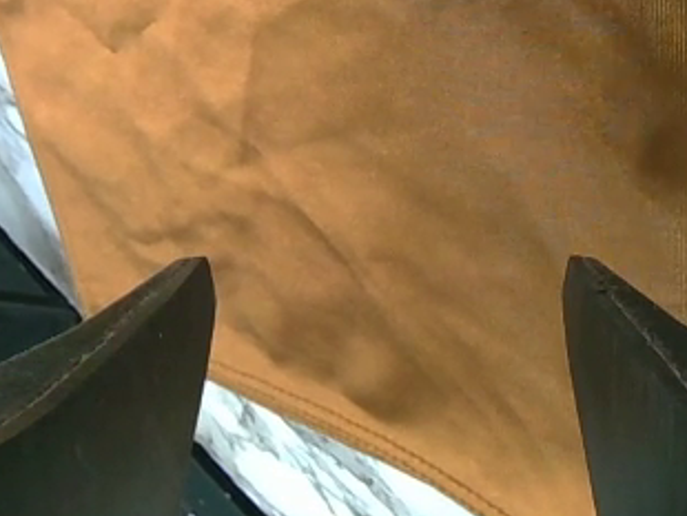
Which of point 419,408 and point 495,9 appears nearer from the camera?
point 495,9

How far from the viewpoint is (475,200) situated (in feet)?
0.646

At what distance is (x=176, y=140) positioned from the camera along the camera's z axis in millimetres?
267

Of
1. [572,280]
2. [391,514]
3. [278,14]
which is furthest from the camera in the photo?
[391,514]

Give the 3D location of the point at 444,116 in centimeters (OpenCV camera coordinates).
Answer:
(2.2, -3.1, 19.0)

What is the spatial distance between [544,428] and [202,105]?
0.128 metres

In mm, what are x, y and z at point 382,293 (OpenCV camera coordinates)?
(11, 9, 239)

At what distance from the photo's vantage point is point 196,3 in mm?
227

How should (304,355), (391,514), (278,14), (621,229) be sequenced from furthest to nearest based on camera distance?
1. (391,514)
2. (304,355)
3. (278,14)
4. (621,229)

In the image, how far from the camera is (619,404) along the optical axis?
0.360 ft

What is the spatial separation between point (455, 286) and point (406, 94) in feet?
0.170

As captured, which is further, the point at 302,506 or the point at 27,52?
the point at 302,506

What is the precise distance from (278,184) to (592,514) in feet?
0.392

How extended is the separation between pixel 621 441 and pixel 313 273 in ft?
0.503

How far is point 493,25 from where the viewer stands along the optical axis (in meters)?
0.169

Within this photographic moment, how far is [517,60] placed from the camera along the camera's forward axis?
6.64 inches

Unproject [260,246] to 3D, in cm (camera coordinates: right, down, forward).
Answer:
(-2.5, -0.4, 26.7)

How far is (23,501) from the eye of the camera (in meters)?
0.085

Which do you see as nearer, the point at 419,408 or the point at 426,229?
the point at 426,229

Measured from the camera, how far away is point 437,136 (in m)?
0.195

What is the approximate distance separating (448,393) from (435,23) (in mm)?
108

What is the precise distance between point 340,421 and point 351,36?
137mm

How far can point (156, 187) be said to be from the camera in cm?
28.8
